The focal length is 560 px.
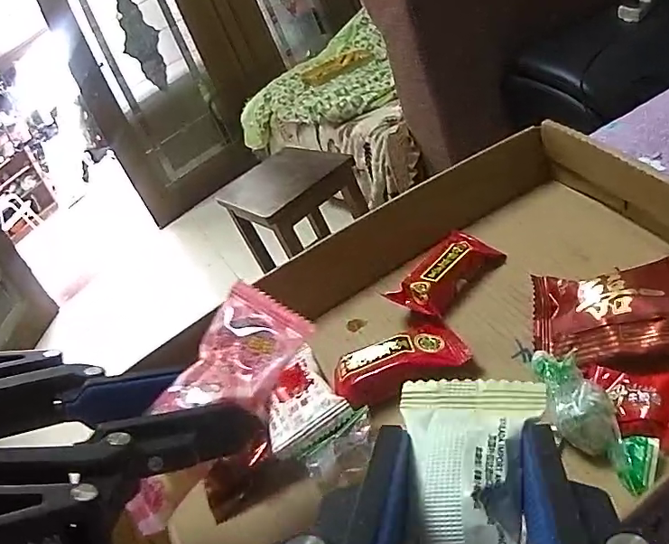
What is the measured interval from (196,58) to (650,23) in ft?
7.771

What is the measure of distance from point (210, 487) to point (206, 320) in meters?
0.094

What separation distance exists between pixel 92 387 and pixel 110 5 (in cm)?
295.4

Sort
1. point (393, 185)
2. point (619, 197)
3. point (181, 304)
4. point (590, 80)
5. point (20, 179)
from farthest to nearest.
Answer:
point (20, 179) → point (181, 304) → point (393, 185) → point (590, 80) → point (619, 197)

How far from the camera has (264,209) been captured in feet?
4.224

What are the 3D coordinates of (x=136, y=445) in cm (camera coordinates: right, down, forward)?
(-6.2, 5.0, 15.5)

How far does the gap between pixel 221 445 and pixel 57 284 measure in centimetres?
334.2

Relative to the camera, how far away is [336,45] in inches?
102.27

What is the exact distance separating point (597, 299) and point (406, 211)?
0.422 feet

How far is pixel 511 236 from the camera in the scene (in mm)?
299

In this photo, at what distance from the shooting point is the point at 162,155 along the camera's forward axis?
2946mm

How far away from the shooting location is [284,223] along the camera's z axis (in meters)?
1.269

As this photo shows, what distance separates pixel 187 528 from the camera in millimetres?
241

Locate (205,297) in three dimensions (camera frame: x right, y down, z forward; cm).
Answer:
(-50.7, 9.5, 212.8)

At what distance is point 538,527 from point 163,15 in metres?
3.098

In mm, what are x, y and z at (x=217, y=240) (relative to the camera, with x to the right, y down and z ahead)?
(-542, -142, 2507)

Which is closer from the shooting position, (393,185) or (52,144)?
(393,185)

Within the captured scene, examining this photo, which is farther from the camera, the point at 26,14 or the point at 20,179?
the point at 20,179

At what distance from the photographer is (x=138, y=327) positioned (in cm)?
218.4

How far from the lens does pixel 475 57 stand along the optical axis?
121.0cm

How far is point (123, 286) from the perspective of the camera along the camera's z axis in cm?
258.8

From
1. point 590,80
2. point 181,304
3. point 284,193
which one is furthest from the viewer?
point 181,304

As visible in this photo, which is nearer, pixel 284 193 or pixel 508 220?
pixel 508 220
